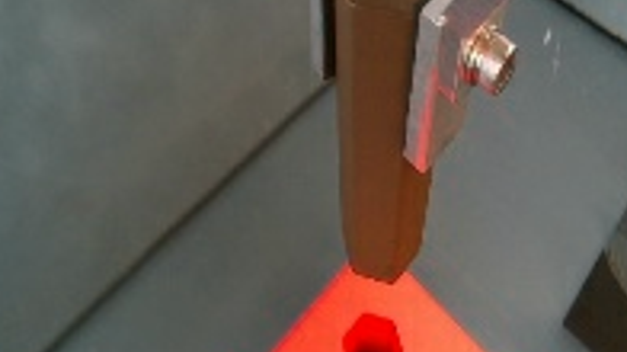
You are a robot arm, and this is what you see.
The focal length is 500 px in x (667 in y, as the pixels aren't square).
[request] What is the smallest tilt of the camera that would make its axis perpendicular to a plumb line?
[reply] 51 degrees
